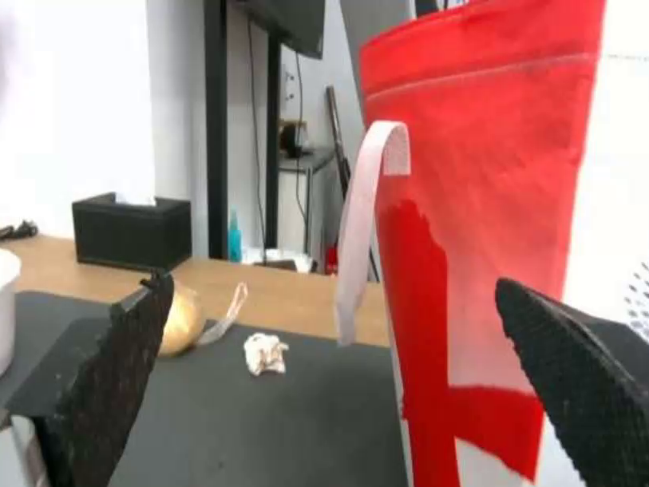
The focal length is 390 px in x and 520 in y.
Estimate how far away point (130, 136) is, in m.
0.85
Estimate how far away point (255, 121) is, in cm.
130.8
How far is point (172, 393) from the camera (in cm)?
45.8
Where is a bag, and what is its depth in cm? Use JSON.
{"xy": [539, 112], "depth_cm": 16.3}
